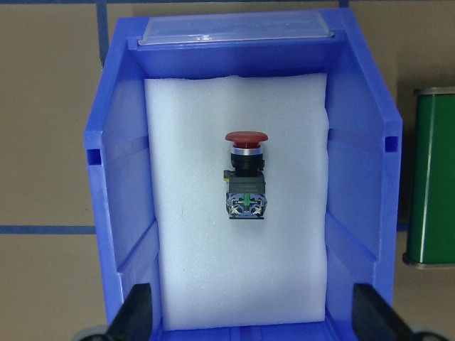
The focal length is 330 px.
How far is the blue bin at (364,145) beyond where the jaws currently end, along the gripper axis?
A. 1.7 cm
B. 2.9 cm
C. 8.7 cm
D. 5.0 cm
C. 8.7 cm
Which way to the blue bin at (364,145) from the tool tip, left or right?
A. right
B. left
A. right
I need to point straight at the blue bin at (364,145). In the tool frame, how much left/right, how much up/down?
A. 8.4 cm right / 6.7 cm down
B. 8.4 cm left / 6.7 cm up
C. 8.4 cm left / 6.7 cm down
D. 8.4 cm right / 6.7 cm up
D. 8.4 cm right / 6.7 cm up
